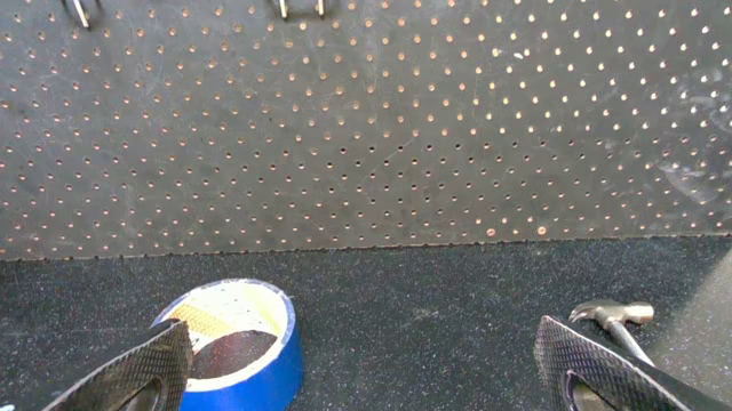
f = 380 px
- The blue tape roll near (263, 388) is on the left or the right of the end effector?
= left
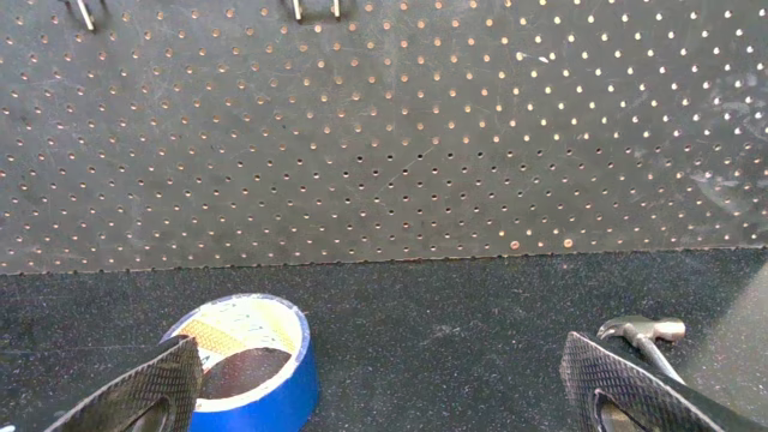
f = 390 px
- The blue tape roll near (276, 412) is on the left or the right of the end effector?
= left
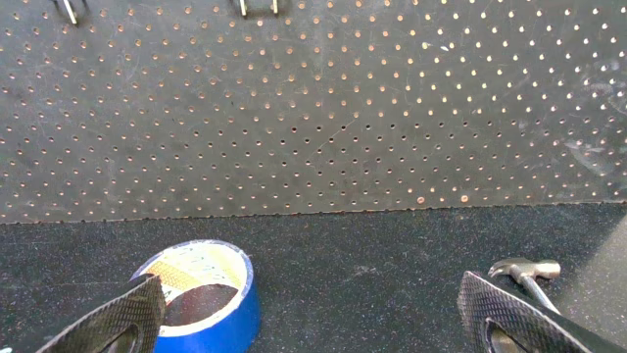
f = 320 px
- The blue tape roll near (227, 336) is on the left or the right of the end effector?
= left
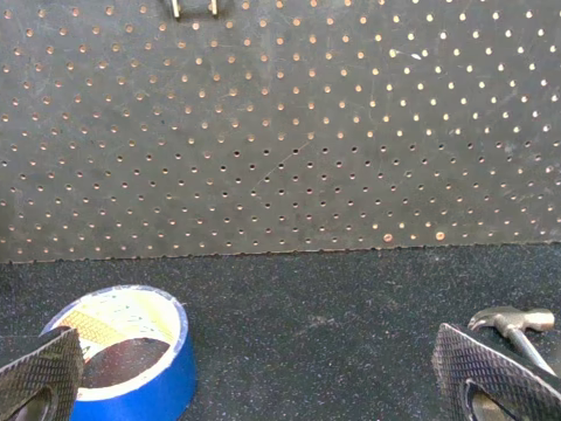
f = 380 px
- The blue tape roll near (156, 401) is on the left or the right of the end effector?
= left
